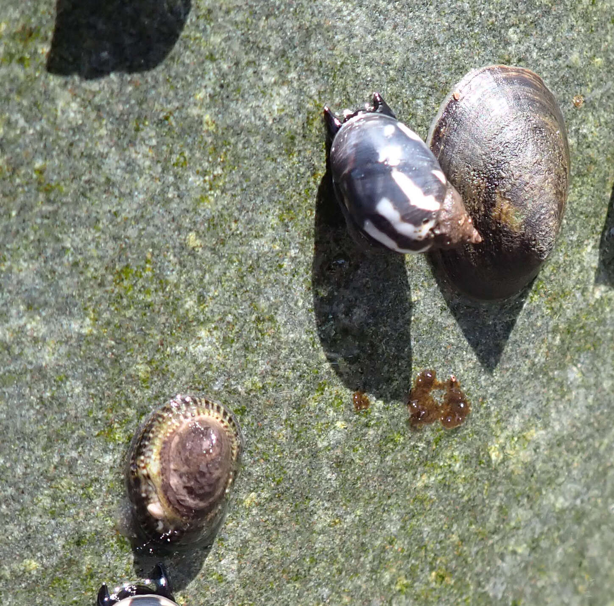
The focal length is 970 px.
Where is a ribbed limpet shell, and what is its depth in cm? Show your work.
Position in the image: (183, 471)
Edge pixels: (163, 545), (202, 397)
Size in the image = √((202 - 163)² + (545 - 397)²) = 153 px
Actual size ≈ 1.2 cm
Depth = focal length · actual size / size in the image = 970 · 1.2 / 153 = 7.6 cm
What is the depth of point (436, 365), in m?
0.08
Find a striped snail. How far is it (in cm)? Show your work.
Position in the image: (393, 183)
Edge pixels: (327, 108), (445, 246)
Size in the image = √((445 - 327)² + (246 - 108)²) = 182 px
Actual size ≈ 1.4 cm
Depth = focal length · actual size / size in the image = 970 · 1.4 / 182 = 7.5 cm
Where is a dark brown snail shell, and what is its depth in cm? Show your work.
Position in the image: (502, 175)
Edge pixels: (502, 65), (502, 297)
Size in the image = 297 - 65 = 232 px
Actual size ≈ 1.9 cm
Depth = focal length · actual size / size in the image = 970 · 1.9 / 232 = 7.9 cm
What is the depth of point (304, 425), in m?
0.08
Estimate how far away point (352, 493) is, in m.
0.08
